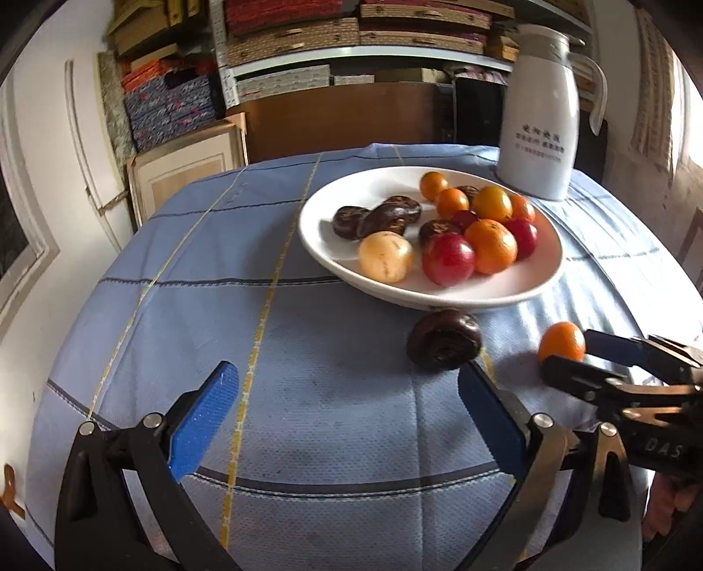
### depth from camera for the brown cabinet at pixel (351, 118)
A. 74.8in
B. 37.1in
B

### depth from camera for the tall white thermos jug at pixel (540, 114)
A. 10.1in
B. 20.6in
A

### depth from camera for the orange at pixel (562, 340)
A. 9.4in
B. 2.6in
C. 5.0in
C

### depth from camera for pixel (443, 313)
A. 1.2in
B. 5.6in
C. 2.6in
B

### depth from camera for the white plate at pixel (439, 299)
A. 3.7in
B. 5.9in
B

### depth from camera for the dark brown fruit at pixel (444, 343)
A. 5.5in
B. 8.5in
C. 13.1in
A

